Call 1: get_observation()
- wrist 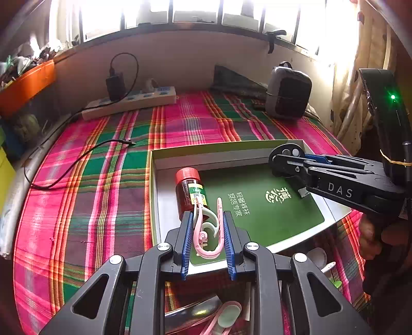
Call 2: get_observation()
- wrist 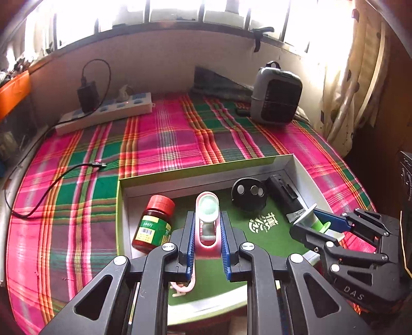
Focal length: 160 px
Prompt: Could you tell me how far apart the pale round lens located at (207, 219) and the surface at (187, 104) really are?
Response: 332 millimeters

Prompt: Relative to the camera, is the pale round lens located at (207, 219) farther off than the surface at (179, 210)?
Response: No

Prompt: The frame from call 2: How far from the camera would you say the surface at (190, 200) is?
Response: 188 millimeters

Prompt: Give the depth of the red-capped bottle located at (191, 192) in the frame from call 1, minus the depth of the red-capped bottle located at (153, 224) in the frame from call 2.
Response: 24 millimeters

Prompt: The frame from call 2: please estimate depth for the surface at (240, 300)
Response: 115 millimeters

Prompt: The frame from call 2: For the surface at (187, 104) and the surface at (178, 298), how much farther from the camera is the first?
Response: 251 millimeters

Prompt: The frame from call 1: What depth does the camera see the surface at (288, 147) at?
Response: 171 millimeters

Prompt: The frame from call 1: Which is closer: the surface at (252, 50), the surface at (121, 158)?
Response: The surface at (121, 158)

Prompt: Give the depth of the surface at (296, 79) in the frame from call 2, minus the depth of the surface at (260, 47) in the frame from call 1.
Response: -104 millimeters

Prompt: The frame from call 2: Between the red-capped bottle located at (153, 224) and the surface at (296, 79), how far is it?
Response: 372 millimeters

